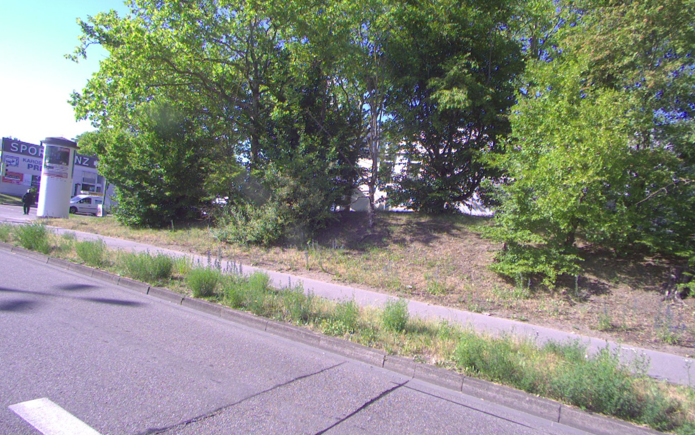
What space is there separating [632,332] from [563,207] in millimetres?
2695

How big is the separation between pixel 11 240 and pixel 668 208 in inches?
688

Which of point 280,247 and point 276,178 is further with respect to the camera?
point 276,178

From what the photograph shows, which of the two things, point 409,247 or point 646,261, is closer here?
point 646,261

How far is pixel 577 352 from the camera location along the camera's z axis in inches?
221

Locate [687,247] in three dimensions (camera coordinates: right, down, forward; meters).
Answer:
(7.30, 0.63, 8.83)

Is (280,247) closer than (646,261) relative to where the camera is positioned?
No

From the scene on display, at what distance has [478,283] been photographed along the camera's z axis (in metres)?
10.2

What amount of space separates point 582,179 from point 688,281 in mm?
3154

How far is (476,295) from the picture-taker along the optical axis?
9.62m

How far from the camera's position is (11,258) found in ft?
33.0

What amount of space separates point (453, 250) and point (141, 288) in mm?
8327

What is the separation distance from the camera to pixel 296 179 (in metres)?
14.6

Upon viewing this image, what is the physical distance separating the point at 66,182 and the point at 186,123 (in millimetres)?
7682

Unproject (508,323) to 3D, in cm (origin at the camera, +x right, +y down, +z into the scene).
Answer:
(314, 199, 794)

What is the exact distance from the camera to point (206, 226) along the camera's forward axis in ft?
54.3

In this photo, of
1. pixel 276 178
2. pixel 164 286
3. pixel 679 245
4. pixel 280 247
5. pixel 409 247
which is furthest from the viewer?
pixel 276 178

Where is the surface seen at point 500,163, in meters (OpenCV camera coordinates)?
(4.30, -1.46, 11.62)

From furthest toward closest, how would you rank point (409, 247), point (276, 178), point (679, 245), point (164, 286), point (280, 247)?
point (276, 178) → point (280, 247) → point (409, 247) → point (679, 245) → point (164, 286)

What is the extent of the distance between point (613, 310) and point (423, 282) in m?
4.09

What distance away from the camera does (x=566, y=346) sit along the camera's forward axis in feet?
18.8

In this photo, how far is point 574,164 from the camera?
8.58 meters

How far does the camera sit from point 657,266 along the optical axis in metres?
9.98
